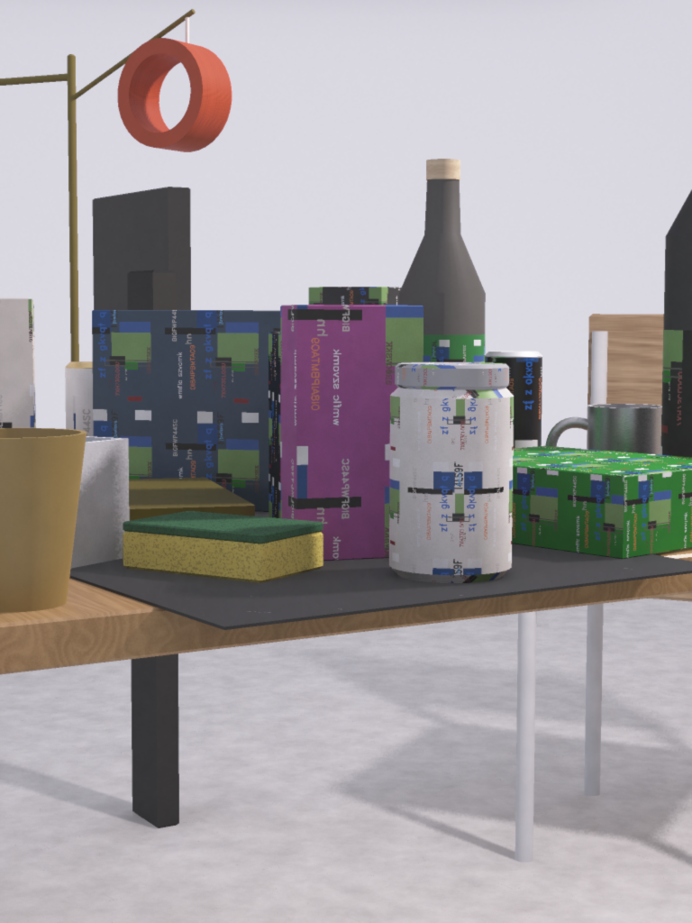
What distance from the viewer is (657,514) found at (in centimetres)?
110.0

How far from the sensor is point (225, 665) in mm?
3853

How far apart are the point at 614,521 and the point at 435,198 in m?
0.411

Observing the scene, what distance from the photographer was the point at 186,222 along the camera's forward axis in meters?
4.302

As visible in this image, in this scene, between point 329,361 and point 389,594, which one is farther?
point 329,361

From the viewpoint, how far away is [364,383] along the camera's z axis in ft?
3.489

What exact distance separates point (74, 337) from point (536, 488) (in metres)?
0.714

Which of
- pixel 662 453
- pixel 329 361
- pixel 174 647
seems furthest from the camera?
pixel 662 453

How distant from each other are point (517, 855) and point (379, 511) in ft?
5.032

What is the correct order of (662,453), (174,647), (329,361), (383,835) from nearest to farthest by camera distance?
1. (174,647)
2. (329,361)
3. (662,453)
4. (383,835)

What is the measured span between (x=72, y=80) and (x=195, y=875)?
1269mm

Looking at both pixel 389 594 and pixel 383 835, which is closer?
pixel 389 594

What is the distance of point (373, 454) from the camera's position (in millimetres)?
1070

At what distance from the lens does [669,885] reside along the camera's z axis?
2.370 metres

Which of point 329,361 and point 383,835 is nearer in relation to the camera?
point 329,361

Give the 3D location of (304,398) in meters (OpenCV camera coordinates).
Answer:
(-0.028, -0.041, 1.052)

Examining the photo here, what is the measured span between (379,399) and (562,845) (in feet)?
5.427

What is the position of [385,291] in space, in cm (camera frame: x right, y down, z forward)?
(3.6, -15.7, 146.7)

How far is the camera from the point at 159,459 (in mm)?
1358

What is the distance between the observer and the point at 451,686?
364.4cm

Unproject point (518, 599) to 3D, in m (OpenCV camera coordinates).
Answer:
(0.113, 0.090, 1.038)

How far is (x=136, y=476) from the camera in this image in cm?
136.6

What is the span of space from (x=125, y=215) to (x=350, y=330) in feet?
11.697
